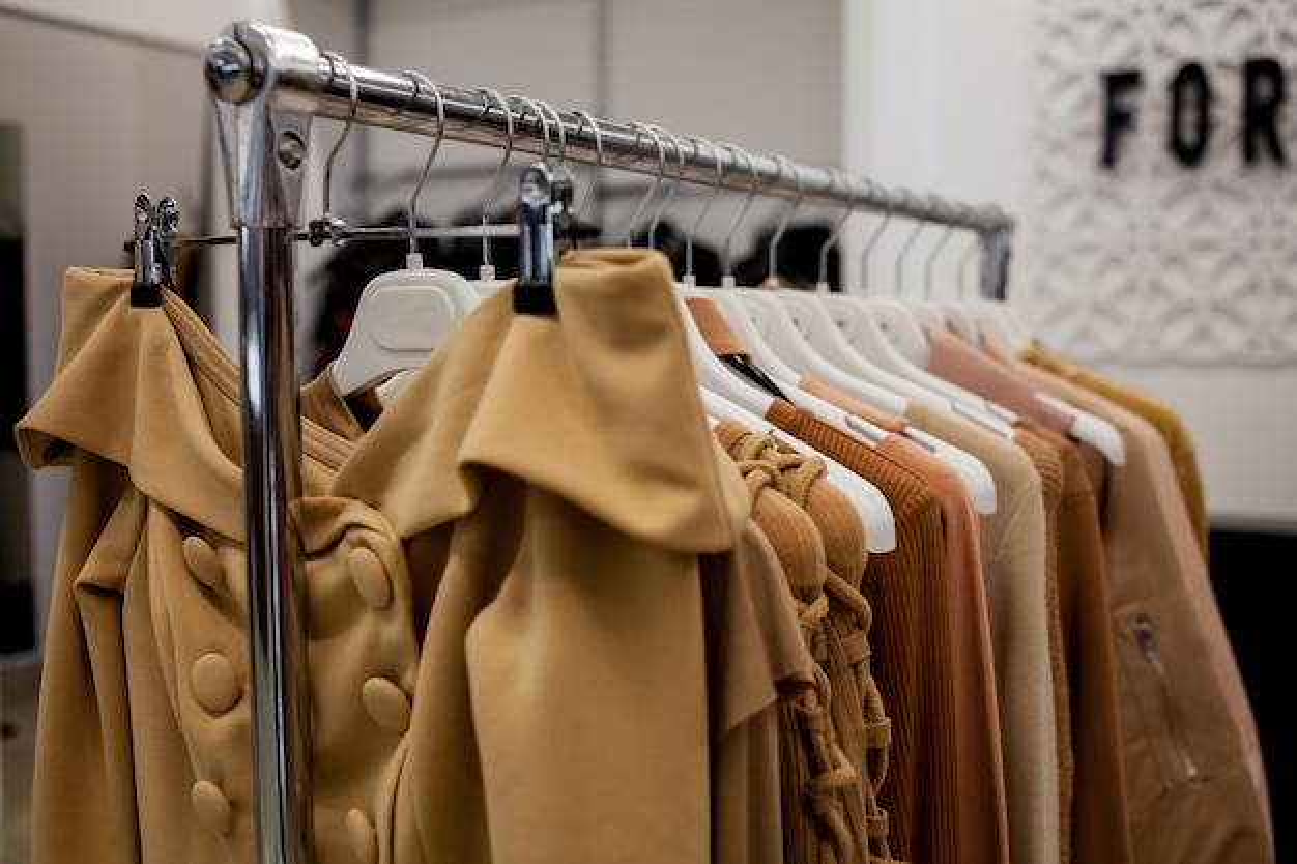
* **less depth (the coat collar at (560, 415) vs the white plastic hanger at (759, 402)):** The coat collar.
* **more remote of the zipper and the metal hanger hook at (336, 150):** The zipper.
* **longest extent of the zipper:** 131 mm.
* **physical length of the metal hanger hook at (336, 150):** 102 mm.
